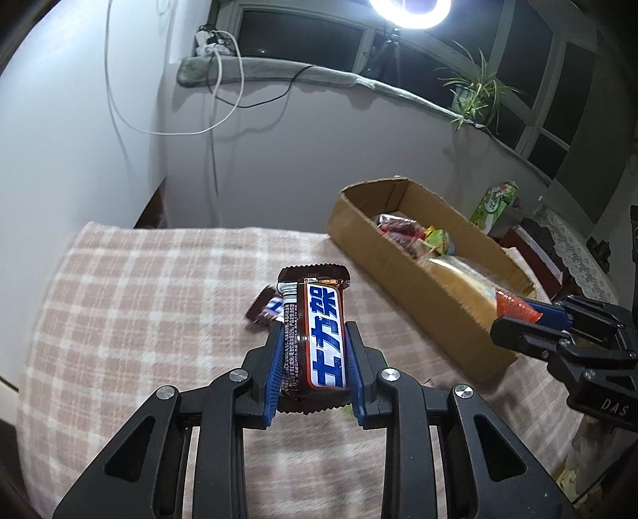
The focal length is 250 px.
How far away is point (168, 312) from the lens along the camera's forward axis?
181 mm

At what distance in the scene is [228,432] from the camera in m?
0.050

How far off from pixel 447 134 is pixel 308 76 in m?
0.438

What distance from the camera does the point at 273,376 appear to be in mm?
80

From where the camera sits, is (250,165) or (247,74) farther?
(250,165)

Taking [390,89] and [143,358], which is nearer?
[143,358]

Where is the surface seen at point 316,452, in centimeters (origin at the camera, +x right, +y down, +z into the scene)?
(0.1, 12.9, 13.4)

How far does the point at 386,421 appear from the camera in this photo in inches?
2.51

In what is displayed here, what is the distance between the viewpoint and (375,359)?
0.089 metres

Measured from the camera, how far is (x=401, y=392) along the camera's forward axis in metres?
0.066

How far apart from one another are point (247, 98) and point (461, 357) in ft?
2.040

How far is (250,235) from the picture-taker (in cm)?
26.6

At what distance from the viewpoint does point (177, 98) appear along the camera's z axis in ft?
1.352

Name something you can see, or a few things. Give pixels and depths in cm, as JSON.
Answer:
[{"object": "brown chocolate bar", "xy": [323, 335], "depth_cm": 10.4}, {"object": "open cardboard box", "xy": [403, 279], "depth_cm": 22.1}]

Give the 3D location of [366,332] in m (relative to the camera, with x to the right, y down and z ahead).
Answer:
(0.047, 0.061, 0.215)

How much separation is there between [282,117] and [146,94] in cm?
32.9

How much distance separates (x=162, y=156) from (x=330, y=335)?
642 millimetres

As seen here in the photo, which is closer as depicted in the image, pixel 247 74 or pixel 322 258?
pixel 322 258
